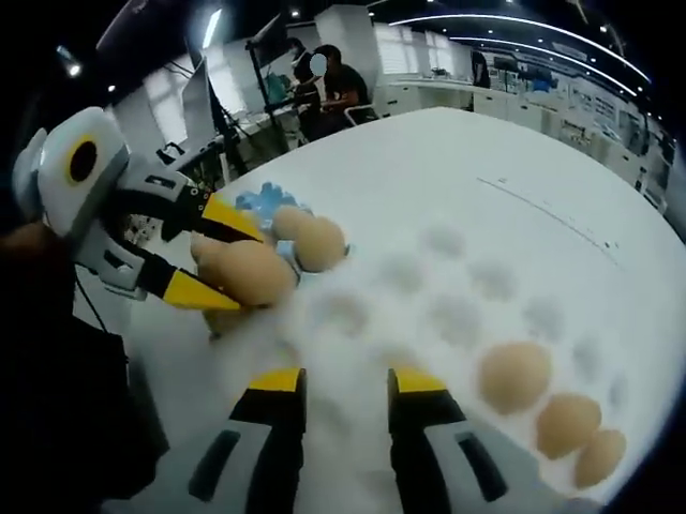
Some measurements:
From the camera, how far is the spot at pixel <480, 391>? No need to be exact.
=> 9 cm
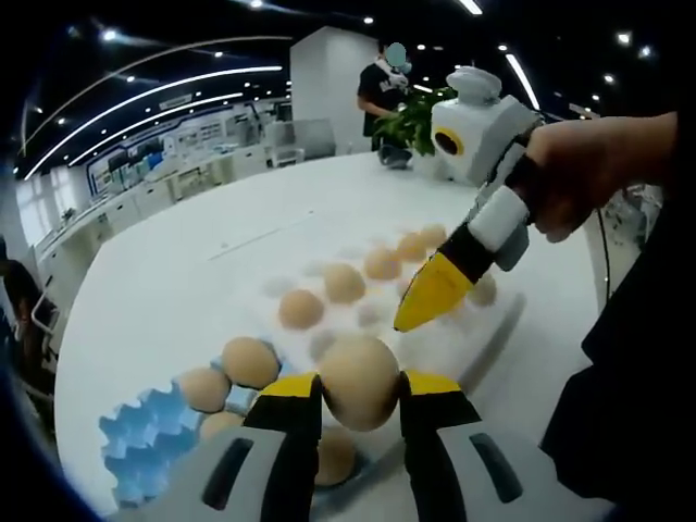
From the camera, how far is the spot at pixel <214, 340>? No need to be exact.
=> 22 cm
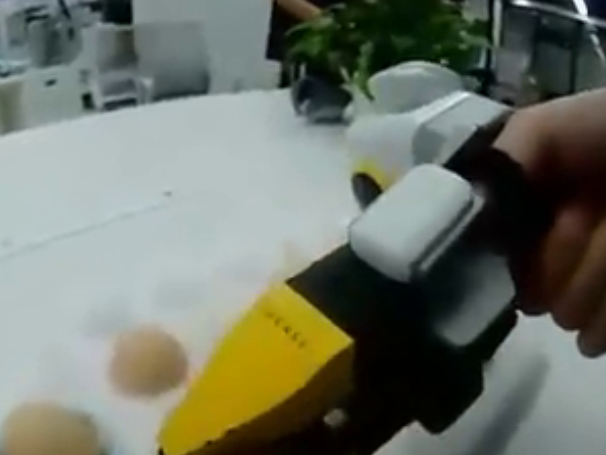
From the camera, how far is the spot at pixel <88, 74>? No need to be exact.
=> 249 cm
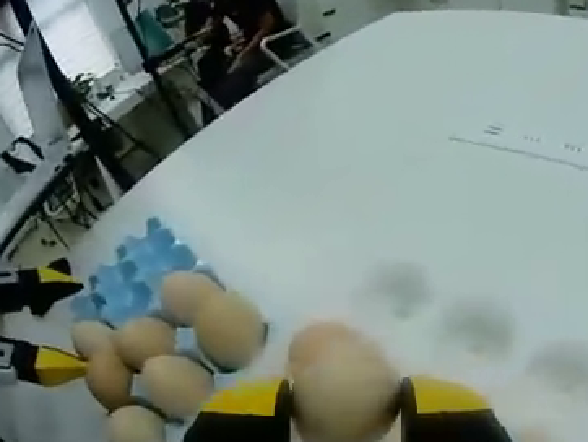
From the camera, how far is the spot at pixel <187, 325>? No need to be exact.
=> 22 cm
